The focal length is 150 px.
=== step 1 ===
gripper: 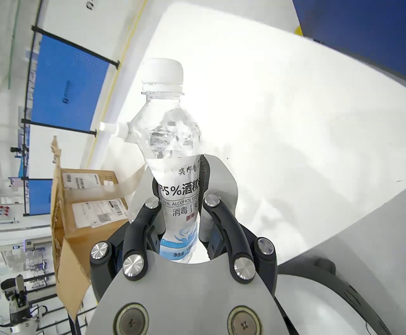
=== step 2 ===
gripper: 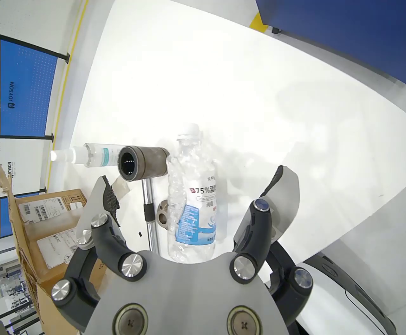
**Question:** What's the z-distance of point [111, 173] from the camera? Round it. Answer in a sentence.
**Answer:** Point [111, 173] sits about 38 centimetres away.

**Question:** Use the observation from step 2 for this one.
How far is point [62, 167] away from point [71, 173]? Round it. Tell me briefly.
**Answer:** Close to 263 centimetres.

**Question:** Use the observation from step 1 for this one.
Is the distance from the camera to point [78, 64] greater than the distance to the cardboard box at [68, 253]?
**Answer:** yes

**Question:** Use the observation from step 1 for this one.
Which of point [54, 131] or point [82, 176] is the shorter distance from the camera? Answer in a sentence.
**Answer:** The nearer one is point [82, 176].

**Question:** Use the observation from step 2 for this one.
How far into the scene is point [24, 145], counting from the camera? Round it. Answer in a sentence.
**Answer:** It's about 253 centimetres away.

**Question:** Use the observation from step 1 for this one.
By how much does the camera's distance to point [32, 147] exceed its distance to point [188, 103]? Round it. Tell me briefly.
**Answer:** 249 centimetres behind.

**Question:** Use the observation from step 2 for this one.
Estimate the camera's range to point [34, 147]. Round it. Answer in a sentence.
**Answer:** Point [34, 147] sits about 265 centimetres away.

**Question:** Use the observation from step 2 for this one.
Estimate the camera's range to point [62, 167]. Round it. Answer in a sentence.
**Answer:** It's 254 centimetres away.

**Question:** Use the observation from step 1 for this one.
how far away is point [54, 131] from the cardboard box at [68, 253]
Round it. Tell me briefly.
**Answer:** Looks like 344 centimetres.

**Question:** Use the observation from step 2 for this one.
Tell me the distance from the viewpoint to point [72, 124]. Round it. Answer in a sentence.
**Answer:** It's roughly 213 centimetres from the lens.

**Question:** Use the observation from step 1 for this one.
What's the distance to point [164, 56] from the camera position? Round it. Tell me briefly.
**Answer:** 39 centimetres.

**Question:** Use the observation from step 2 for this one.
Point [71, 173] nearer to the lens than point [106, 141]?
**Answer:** no

